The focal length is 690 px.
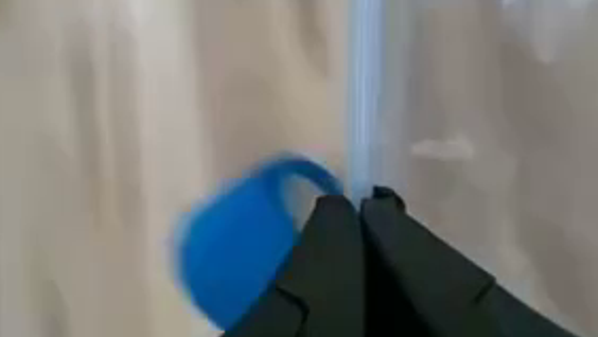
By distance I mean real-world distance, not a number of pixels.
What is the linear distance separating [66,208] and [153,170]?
6.9 cm

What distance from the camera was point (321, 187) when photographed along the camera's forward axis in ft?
0.880

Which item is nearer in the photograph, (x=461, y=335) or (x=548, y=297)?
(x=461, y=335)

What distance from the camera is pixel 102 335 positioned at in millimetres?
354

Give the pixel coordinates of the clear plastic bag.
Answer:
[361,140]

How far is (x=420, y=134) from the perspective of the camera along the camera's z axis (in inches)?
10.22

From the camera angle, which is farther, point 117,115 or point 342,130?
point 117,115

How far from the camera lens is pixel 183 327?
324 millimetres

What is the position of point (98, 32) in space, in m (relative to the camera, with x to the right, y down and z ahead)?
(-0.108, -0.073, 0.364)

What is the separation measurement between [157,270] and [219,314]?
3.38 inches

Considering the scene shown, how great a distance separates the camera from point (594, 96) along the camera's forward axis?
22.5 centimetres

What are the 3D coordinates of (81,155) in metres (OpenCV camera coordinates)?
(-0.117, -0.007, 0.369)

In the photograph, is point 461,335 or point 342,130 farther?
point 342,130

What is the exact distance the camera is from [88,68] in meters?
0.368

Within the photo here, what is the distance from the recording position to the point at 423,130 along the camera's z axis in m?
0.260

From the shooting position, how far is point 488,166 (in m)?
0.245

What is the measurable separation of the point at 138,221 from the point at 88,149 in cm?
5.5

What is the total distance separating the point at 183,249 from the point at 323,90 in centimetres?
8.5
